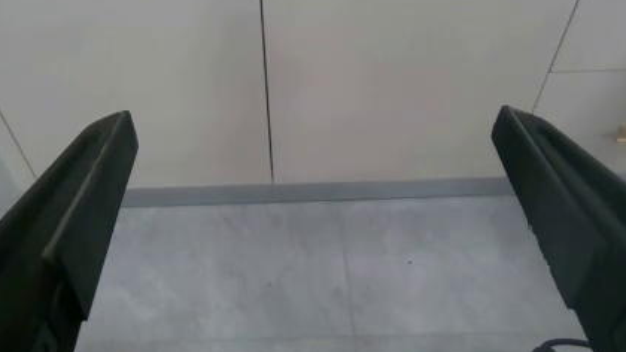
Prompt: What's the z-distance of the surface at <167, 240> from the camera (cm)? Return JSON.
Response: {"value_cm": 93.7}

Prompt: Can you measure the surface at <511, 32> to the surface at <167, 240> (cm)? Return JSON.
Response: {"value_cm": 69.8}

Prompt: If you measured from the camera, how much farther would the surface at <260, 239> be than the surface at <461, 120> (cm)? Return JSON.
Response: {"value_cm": 13.8}

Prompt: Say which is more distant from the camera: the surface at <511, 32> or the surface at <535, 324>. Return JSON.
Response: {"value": "surface at <535, 324>"}

